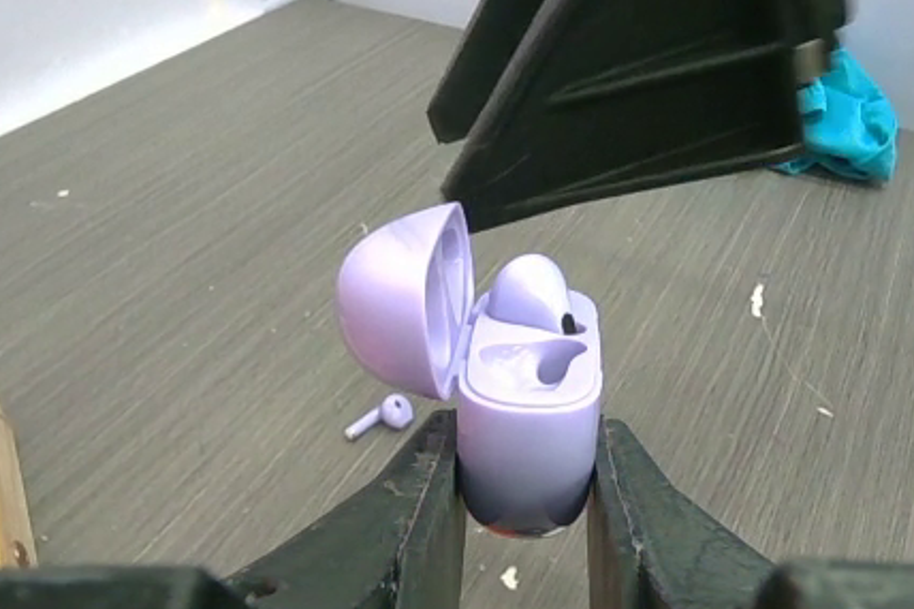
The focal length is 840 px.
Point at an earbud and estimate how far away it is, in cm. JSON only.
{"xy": [528, 295], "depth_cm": 13.4}
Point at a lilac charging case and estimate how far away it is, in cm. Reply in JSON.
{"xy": [524, 385], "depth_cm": 11.5}
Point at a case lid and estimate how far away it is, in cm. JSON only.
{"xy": [406, 280], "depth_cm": 11.1}
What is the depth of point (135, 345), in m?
0.44
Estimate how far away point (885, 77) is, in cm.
70.7
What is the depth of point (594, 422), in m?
0.12
